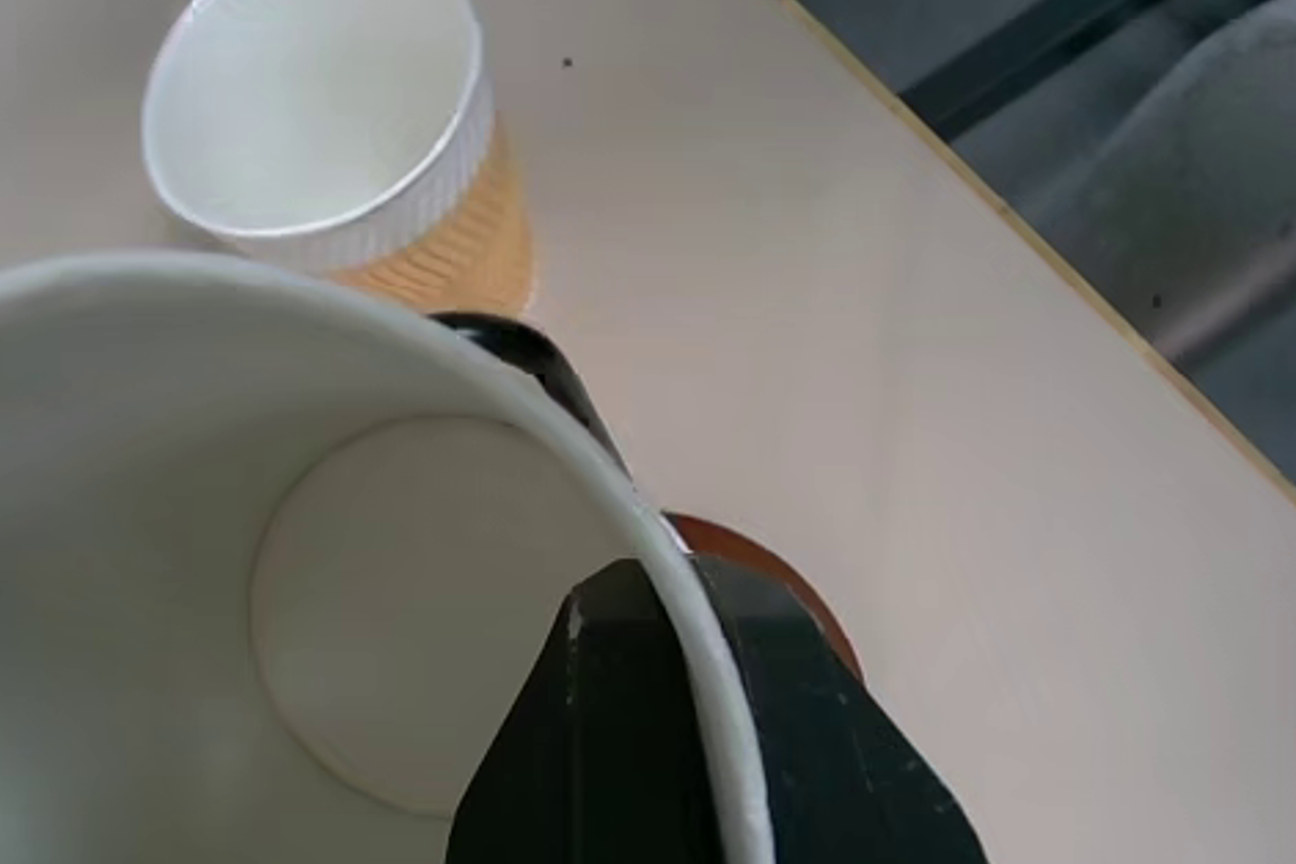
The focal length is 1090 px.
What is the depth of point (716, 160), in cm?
28.2
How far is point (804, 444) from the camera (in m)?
0.256
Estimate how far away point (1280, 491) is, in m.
0.235
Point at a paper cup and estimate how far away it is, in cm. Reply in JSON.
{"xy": [320, 127], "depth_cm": 22.3}
